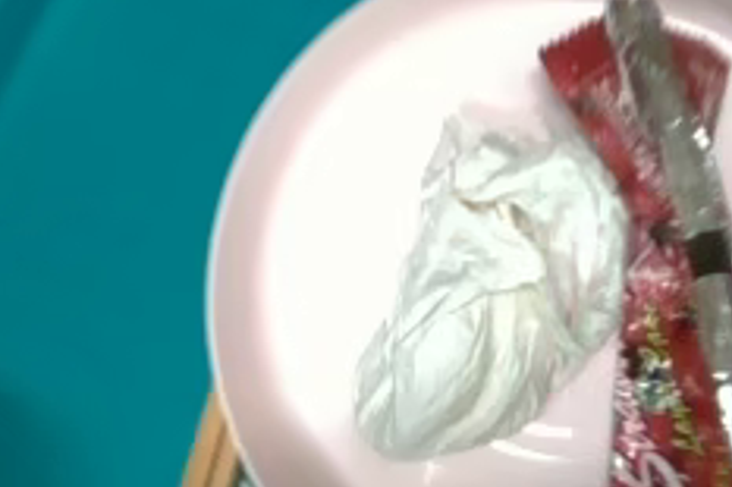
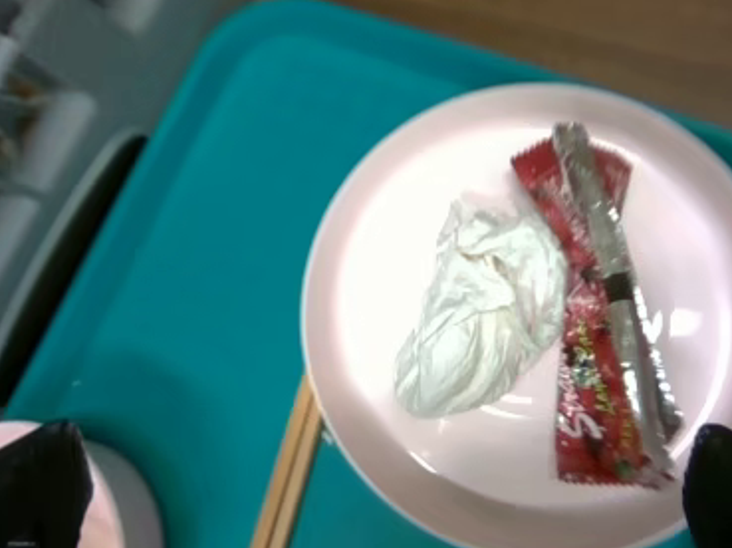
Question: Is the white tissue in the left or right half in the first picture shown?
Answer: right

